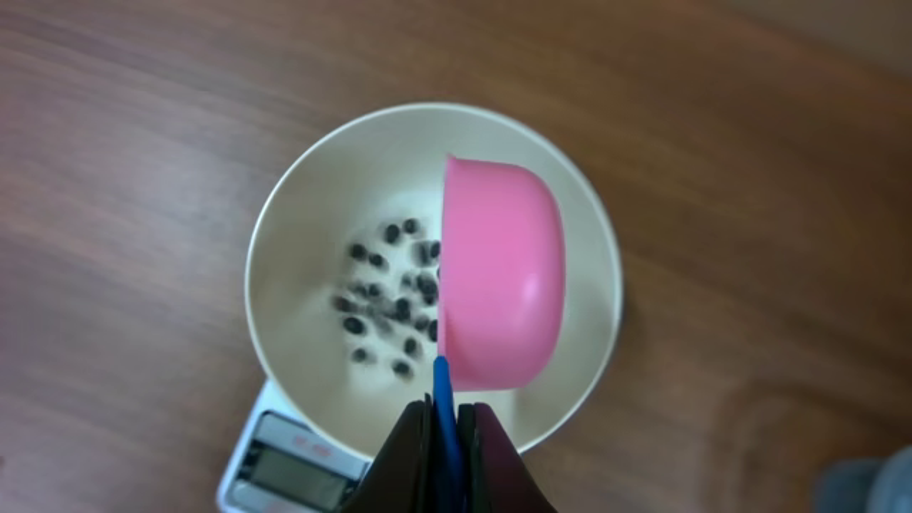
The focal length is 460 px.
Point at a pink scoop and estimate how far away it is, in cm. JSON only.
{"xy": [502, 257], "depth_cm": 11.6}
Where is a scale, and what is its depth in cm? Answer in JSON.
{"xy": [292, 475], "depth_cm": 26.1}
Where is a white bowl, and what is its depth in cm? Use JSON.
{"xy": [362, 180], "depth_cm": 25.6}
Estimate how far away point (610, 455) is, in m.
0.293
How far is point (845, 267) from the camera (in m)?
0.334
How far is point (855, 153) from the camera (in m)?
0.356
